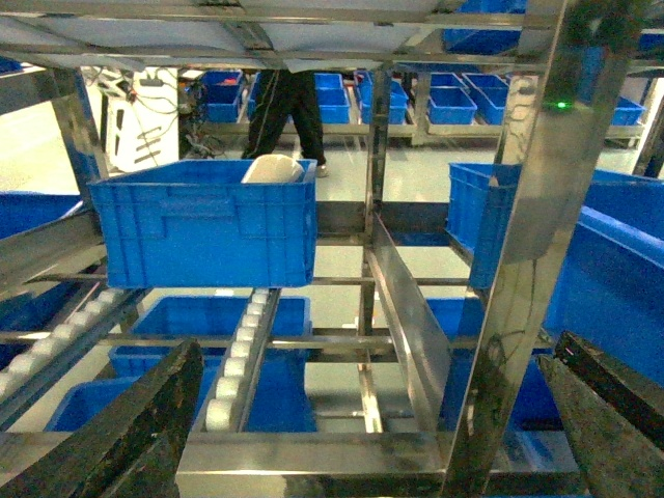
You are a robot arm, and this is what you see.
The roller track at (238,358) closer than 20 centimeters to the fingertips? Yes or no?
no
